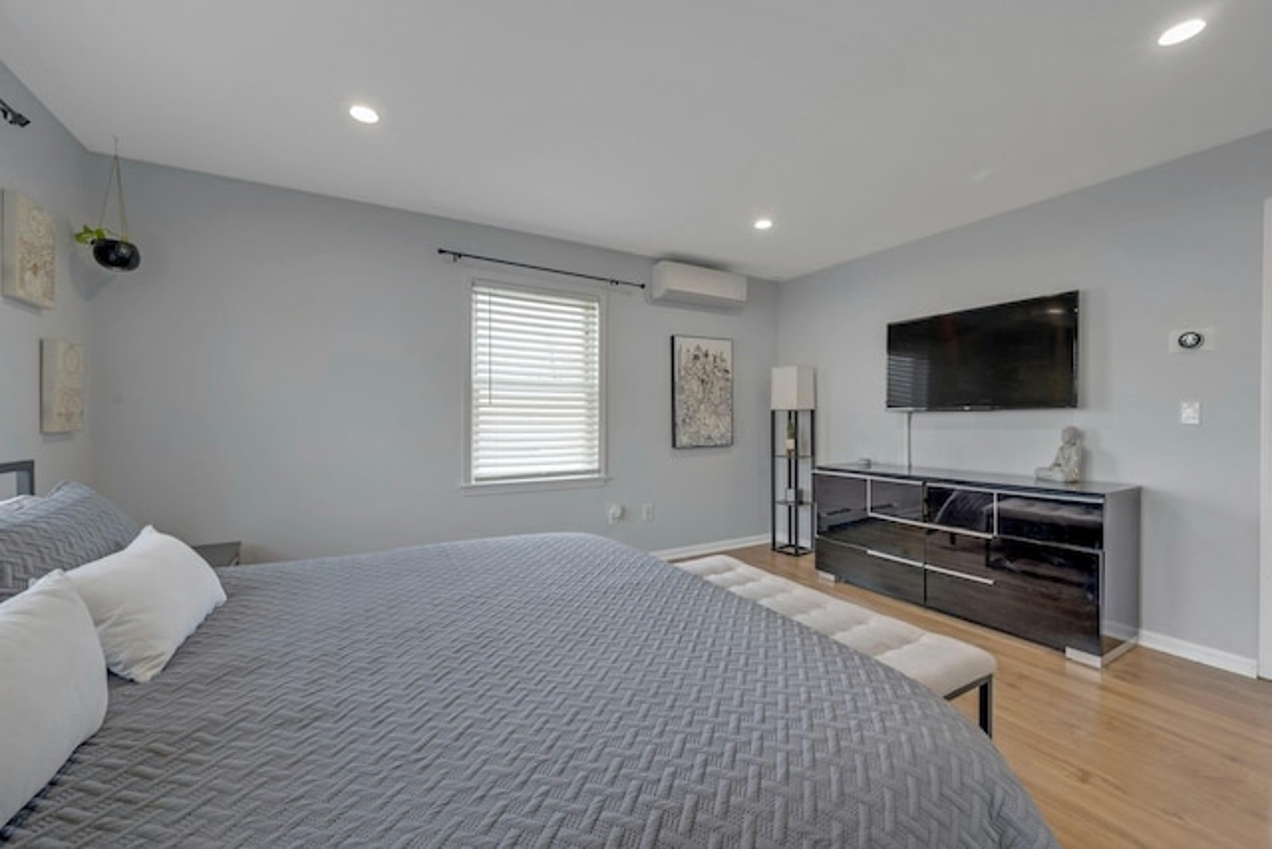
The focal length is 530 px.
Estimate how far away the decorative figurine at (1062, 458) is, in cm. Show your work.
Endpoints: (1068, 426), (1068, 483)
Real size ≈ 31.8 cm
Apparent size = 483 − 426 = 57 px
Depth = focal length × real size / apparent size = 530 × 31.8 / 57 = 295.7 cm
